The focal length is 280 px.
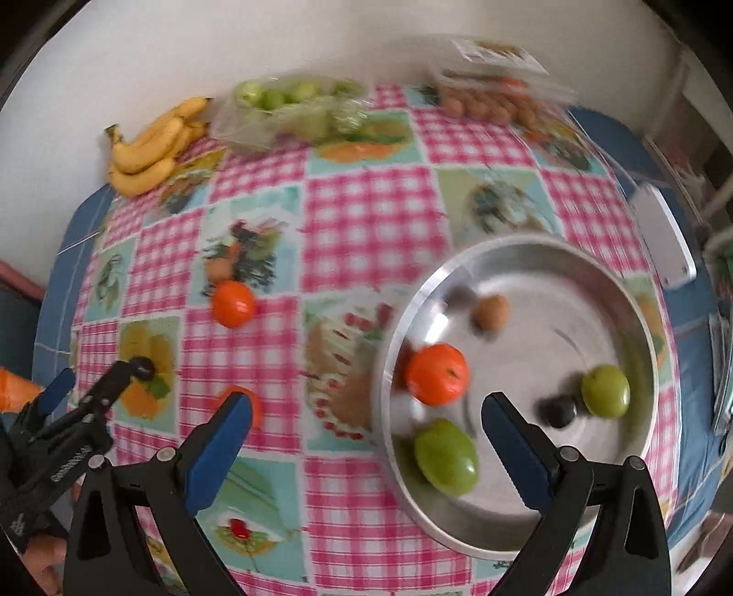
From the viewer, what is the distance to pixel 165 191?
0.30 metres

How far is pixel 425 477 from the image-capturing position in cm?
15.0

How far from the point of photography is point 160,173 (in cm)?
29.2

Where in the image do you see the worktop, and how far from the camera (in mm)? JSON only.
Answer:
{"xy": [366, 220], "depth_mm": 233}

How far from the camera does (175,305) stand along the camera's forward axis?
9.35 inches

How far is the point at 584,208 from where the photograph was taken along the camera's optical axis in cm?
21.2

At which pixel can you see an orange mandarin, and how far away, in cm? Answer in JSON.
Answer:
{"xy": [437, 374], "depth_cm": 15.7}

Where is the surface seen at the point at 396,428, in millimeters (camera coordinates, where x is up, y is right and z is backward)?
(-69, 19, -160)

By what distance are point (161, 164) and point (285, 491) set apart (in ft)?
1.44

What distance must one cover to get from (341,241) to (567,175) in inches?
10.36

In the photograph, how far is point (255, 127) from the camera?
0.23m

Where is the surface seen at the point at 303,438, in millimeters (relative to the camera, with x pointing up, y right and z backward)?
(-90, -45, -188)

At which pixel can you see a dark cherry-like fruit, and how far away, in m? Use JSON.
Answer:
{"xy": [559, 410], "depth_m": 0.151}

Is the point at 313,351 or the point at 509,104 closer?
the point at 313,351

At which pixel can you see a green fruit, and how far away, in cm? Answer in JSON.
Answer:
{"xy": [447, 457], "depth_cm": 14.4}

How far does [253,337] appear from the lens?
216 millimetres

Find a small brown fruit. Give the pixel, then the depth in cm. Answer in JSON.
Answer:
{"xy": [490, 312], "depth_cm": 17.8}

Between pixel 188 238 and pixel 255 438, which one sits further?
pixel 188 238

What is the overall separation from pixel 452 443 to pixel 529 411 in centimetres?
7.5

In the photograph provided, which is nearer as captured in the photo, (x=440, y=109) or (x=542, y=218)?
(x=542, y=218)

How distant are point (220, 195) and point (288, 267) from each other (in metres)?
0.14

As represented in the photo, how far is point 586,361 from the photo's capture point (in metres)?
0.17

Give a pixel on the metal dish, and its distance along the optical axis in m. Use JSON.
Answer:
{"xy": [527, 256], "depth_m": 0.184}
